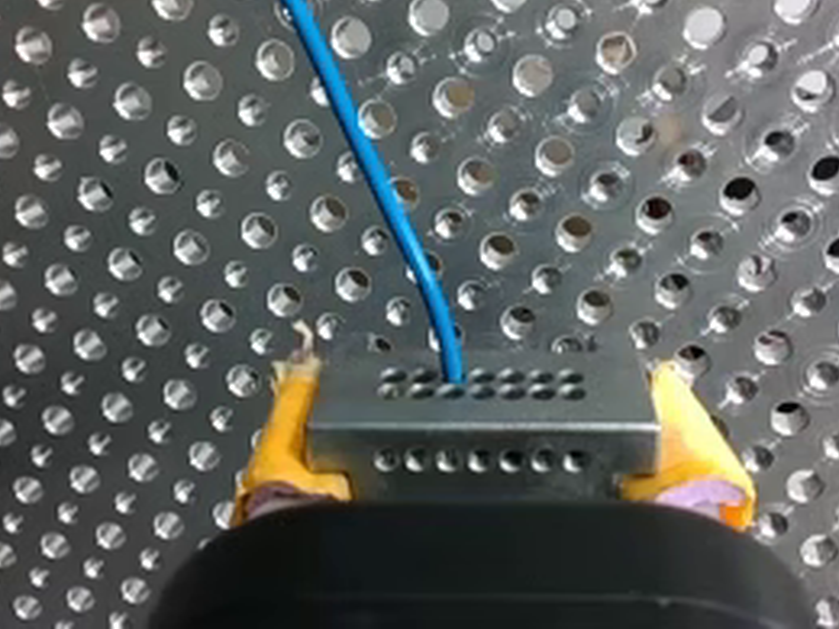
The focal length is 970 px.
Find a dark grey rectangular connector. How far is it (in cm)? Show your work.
Location: (530, 433)
Edge pixels: (311, 425), (656, 425)
Apparent span = 656 − 311 = 345 px
Actual span ≈ 4.0 cm
Distance = focal length × actual span ÷ apparent span = 970 × 4.0 ÷ 345 = 11.2 cm
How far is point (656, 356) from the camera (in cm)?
24.8
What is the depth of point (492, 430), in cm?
11.1
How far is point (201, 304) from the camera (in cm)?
26.4
